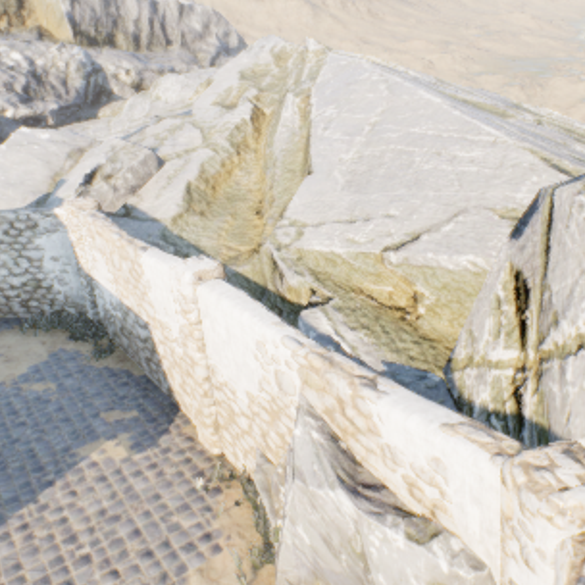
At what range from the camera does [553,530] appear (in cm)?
431

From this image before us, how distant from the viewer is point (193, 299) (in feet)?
31.1

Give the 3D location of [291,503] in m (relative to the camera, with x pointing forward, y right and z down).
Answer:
(7.15, 0.00, 2.33)

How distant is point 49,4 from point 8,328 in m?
25.4

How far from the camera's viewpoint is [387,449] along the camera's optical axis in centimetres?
625

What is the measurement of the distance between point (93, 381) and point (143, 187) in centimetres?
629

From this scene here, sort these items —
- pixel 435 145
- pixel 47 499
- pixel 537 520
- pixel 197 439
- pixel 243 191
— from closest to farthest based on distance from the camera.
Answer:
pixel 537 520
pixel 47 499
pixel 197 439
pixel 435 145
pixel 243 191

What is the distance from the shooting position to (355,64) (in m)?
17.3

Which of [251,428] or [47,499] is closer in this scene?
[251,428]

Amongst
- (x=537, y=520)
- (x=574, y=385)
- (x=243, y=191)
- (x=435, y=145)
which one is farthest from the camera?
(x=243, y=191)

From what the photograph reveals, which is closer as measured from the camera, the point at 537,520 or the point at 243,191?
the point at 537,520

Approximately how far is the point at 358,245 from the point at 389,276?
37.4 inches

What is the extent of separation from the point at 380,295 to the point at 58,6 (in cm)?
3163

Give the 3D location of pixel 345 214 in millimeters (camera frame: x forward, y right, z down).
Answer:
(11631, 1023, -1515)

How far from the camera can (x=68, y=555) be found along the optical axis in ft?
29.3

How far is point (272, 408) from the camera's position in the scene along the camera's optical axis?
27.4 feet

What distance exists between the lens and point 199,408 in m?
10.5

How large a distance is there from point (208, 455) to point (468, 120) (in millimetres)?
8013

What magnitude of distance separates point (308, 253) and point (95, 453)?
506 centimetres

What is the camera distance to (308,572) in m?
7.38

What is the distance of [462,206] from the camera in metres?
10.1

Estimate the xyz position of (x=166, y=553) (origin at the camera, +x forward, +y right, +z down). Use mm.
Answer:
(8745, -1687, 3488)

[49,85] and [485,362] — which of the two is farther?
[49,85]
